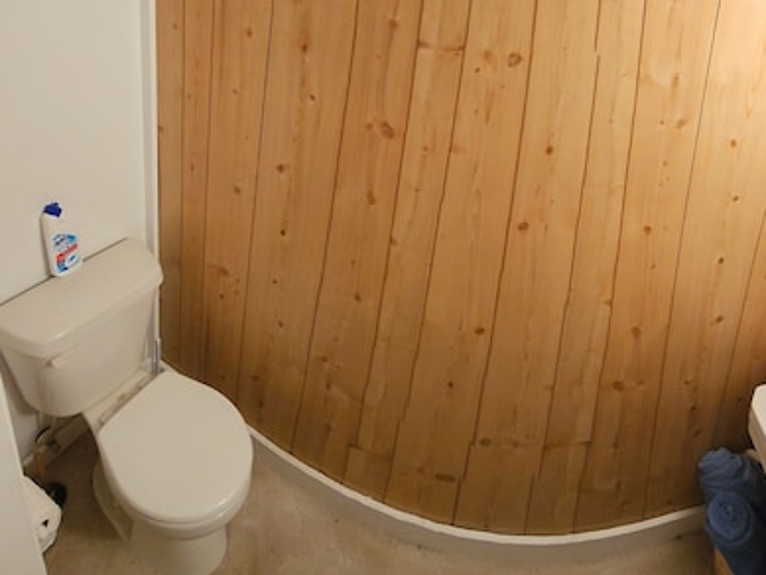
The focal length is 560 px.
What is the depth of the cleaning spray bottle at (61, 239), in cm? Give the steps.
Opposite edges: (54, 201), (66, 274)
Actual size ≈ 20.4 cm
Size in pixels = √((66 − 54)² + (274 − 201)²) = 74 px
Distance = focal length × actual size / size in pixels = 560 × 20.4 / 74 = 154.4 cm
